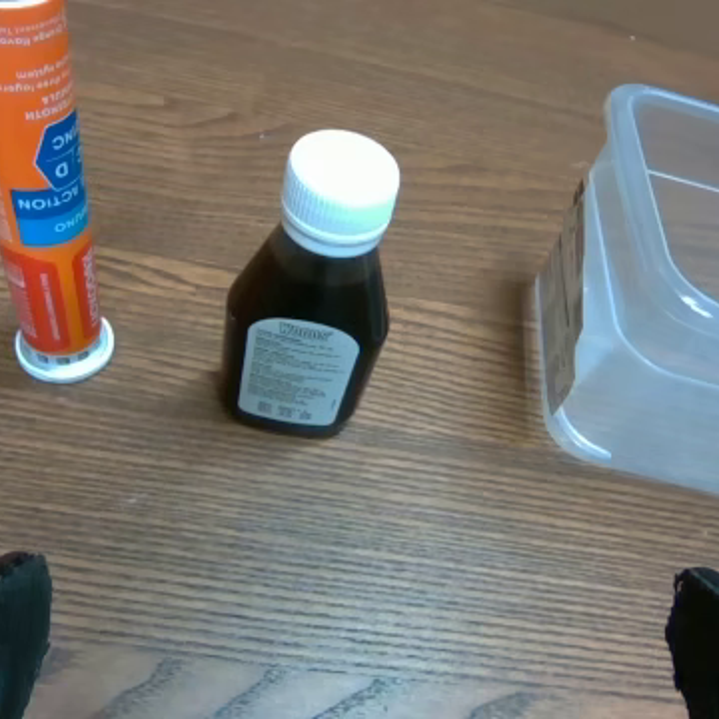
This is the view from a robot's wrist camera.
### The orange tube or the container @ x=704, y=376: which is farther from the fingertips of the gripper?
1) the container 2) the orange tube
1

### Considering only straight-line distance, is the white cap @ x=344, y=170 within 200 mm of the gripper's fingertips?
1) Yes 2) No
1

